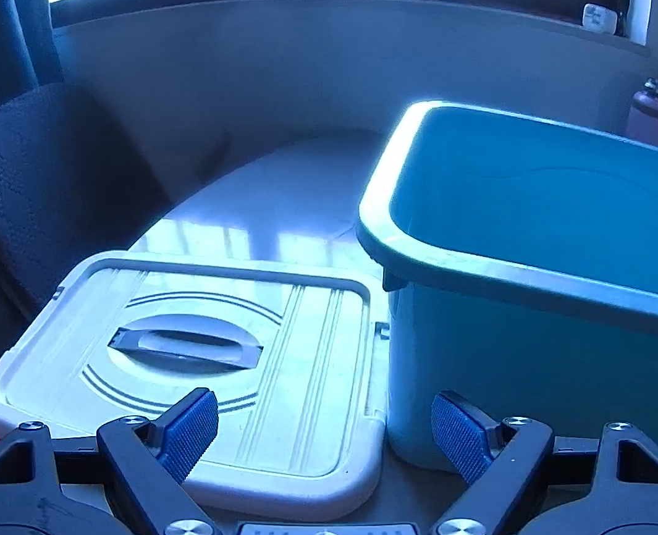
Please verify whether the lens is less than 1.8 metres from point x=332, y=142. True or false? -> True.
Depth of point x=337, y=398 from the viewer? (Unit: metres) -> 0.306
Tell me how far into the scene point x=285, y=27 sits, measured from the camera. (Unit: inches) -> 28.3
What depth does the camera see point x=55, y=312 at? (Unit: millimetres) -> 374
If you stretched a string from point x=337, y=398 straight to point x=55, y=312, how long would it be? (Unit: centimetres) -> 27.1
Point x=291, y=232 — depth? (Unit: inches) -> 20.0
